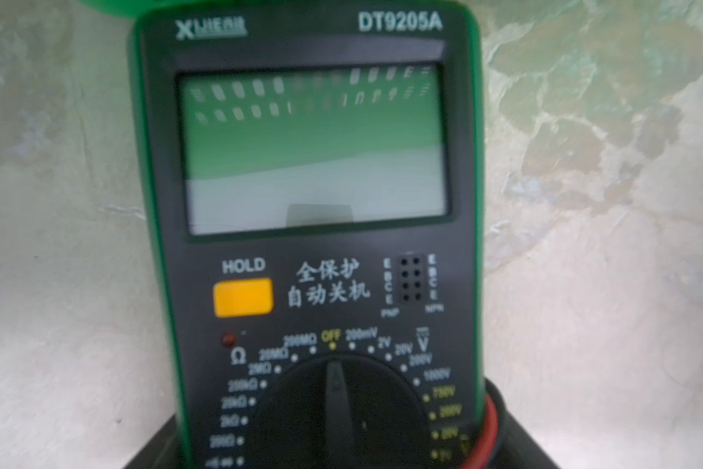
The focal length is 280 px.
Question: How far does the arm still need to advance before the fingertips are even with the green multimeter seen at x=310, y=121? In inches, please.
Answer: 0.5 inches

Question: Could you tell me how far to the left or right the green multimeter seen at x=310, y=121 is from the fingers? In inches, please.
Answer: Left by 0.3 inches

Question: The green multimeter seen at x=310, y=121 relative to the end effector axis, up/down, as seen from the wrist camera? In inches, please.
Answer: Up by 3.2 inches

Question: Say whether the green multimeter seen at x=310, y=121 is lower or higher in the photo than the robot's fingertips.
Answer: Higher

